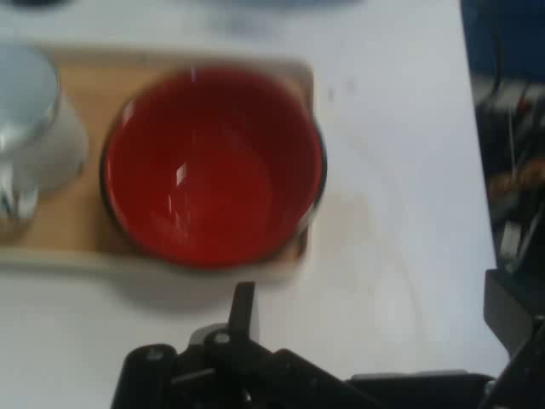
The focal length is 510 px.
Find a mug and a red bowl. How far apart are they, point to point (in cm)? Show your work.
Mug: at (30, 129), depth ≈ 32.4 cm
Red bowl: at (213, 166), depth ≈ 39.2 cm
Gap in the image plane ≈ 10.7 cm
Depth gap = 39.2 - 32.4 = 6.8 cm
Straight-line distance = √(gap in the image plane² + depth gap²) = √(10.7² + 6.8²) = 12.7 cm
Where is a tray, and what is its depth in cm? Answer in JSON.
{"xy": [82, 226], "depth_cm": 38.9}
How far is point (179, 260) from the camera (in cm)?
31.7
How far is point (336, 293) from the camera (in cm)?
37.6
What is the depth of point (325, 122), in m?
0.442
